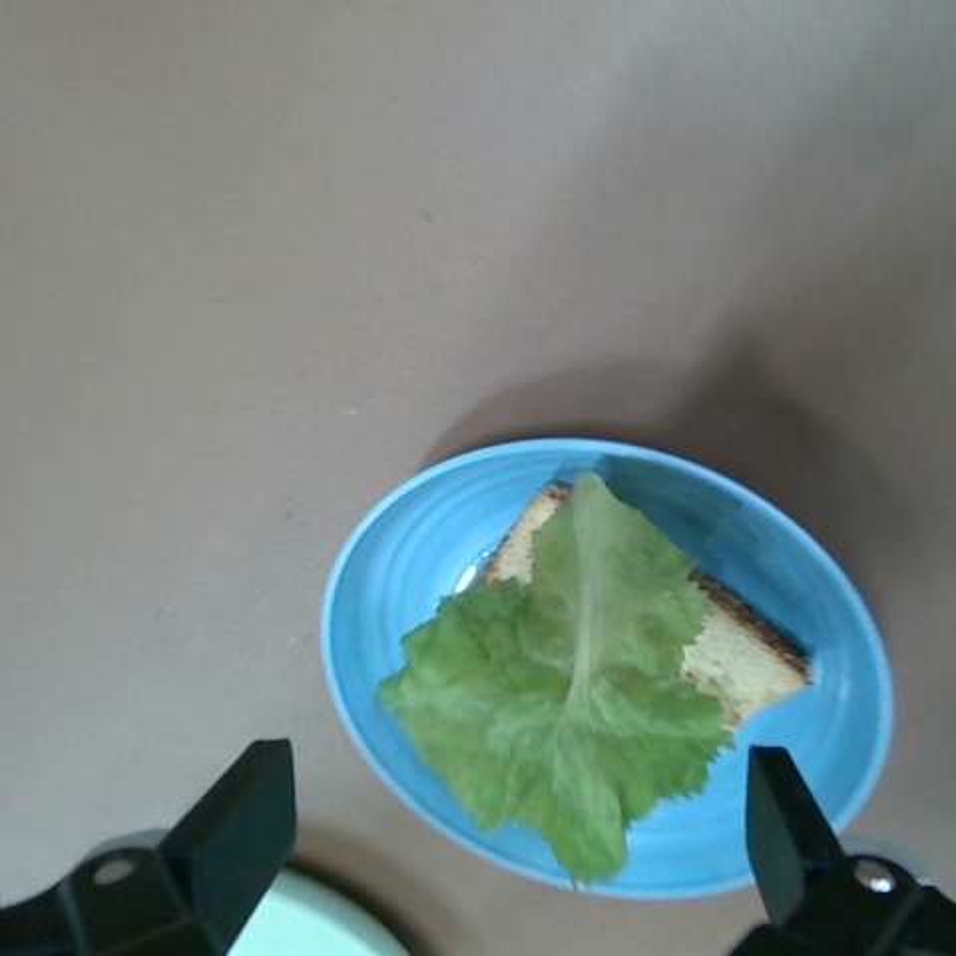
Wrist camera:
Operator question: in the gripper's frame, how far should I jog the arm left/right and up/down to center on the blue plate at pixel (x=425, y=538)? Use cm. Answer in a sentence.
Go 4.2 centimetres left and 2.7 centimetres up.
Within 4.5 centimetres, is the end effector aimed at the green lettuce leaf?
Yes.
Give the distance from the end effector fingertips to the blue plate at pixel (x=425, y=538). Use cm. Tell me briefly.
12.4 centimetres away.
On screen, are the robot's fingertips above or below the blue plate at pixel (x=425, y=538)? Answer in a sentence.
In the image, the robot's fingertips are below the blue plate at pixel (x=425, y=538).
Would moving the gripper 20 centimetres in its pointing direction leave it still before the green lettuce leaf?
No.
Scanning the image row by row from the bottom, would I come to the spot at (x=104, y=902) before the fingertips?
Yes.
